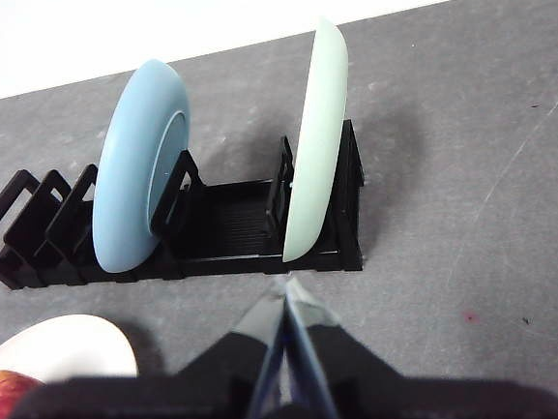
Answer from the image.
the surface at [72, 277] depth value:
47.2 cm
depth of the surface at [196, 278]:
43.8 cm
nearer to lens (the rack at [229, 232] / the surface at [104, 104]):
The rack at [229, 232]
the surface at [36, 30] to the surface at [125, 177] depth separation:
48.5 cm
